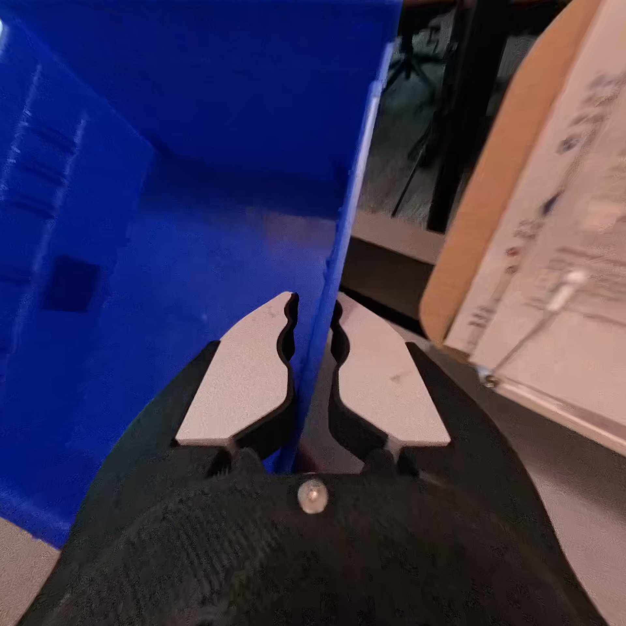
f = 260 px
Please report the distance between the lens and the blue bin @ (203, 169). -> I'd estimate 226 millimeters.
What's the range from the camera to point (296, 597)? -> I'd say 39 millimeters.
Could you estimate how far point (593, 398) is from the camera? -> I'd estimate 181 millimeters.
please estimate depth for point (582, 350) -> Roughly 176 millimeters from the viewpoint.
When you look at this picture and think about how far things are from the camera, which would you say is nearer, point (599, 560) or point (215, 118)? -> Point (215, 118), it seems.
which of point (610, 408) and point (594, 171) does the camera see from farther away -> point (610, 408)
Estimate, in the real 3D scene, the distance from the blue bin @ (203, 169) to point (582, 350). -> Estimated: 316 millimeters.
